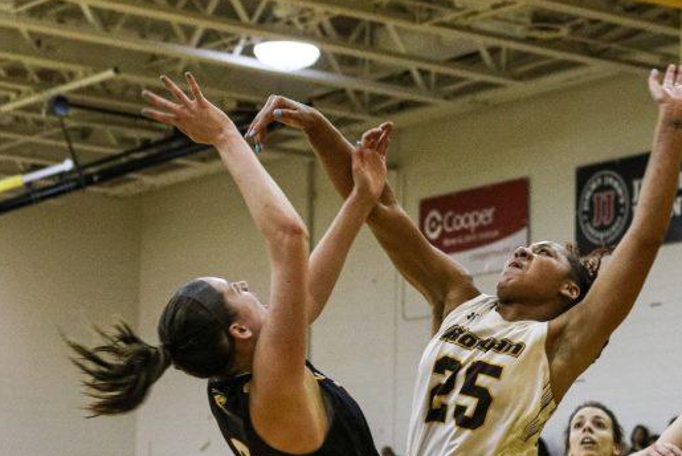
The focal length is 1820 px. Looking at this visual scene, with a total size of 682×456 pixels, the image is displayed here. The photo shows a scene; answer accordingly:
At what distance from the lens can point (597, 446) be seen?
23.6ft

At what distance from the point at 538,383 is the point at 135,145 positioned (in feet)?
71.7

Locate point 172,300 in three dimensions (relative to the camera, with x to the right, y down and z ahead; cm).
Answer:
(-41, 18, 445)

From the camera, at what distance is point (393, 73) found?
23.6 metres

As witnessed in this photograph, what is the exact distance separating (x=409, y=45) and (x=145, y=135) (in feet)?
17.5

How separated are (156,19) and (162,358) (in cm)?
1673

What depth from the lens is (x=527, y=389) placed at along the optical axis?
5.17 meters

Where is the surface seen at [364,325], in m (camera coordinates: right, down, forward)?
(0.33, 1.36, 25.33)

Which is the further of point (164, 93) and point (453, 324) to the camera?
point (164, 93)

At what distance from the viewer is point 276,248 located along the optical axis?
4.23 metres

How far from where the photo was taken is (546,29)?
21.2 meters

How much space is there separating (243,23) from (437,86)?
4.23 meters

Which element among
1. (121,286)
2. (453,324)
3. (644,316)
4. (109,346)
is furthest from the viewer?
(121,286)

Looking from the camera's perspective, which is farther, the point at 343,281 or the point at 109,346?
the point at 343,281

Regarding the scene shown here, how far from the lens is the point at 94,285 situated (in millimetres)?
29828

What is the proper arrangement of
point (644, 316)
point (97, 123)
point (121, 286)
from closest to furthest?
point (644, 316), point (97, 123), point (121, 286)

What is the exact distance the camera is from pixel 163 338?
4.34m

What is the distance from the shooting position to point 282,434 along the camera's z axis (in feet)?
14.0

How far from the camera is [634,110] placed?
21.8 m

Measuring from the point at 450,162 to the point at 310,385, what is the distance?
20.2 meters

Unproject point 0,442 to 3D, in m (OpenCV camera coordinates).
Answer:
(-5.38, 3.38, 28.80)

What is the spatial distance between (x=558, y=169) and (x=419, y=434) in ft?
57.6

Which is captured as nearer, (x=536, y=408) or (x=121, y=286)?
(x=536, y=408)
